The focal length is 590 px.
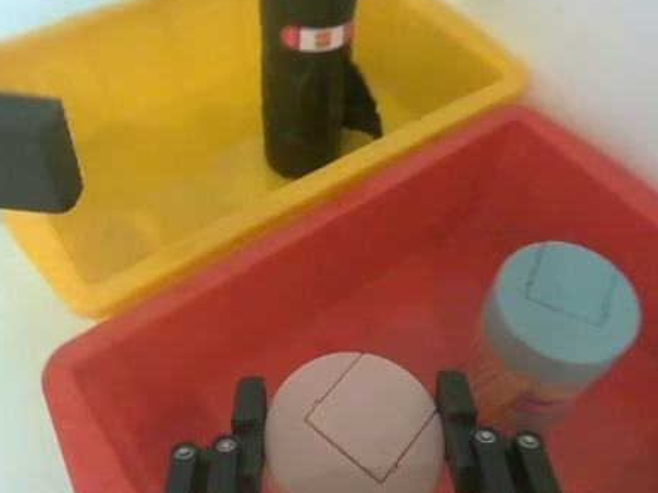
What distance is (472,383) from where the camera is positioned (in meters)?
0.237

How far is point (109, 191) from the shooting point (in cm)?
33.2

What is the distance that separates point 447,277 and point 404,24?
14.7 cm

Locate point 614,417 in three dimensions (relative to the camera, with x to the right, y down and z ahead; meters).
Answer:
(0.126, 0.075, 0.252)

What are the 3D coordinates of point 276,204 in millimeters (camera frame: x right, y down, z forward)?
(-21, -17, 239)

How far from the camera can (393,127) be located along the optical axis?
1.169ft

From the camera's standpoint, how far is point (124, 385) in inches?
8.66

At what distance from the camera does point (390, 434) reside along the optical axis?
6.46 inches

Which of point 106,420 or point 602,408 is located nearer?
point 106,420

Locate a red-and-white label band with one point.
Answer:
(308, 35)

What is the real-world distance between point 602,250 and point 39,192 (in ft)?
0.790

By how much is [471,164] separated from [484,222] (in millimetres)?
48

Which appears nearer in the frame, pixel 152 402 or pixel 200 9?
pixel 152 402

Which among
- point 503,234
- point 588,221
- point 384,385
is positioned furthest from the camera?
point 503,234

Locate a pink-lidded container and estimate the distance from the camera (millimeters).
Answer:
[352,429], 165 millimeters

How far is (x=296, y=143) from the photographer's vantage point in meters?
0.315

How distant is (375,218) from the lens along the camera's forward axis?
10.10 inches

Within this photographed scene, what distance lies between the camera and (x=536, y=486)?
0.134 meters

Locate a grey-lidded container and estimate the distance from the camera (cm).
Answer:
[557,310], 19.5 cm

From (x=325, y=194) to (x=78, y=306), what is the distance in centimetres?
10.5
